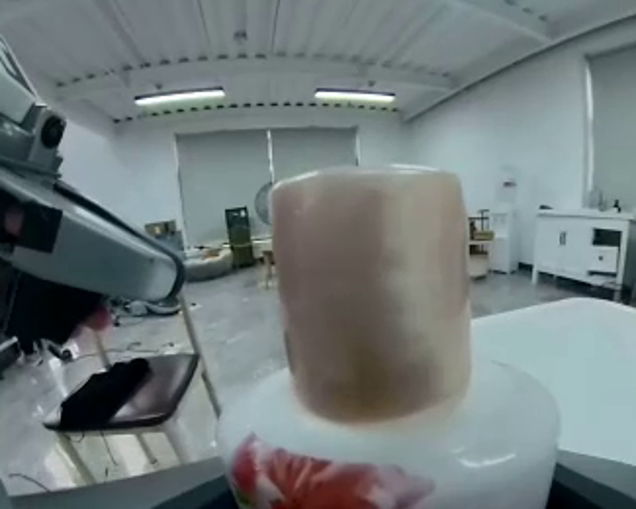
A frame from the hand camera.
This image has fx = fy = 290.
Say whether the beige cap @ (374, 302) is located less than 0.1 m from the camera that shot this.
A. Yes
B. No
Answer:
A
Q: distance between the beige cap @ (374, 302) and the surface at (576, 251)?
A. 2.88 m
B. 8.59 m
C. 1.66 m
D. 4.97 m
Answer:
A
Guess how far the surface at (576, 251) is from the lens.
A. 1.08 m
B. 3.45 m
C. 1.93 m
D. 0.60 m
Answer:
C
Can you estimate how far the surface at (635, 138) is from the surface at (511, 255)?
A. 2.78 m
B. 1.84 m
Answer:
B
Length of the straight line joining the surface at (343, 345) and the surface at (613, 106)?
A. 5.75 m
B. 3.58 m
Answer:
B
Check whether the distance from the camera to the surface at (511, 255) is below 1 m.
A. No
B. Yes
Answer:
A
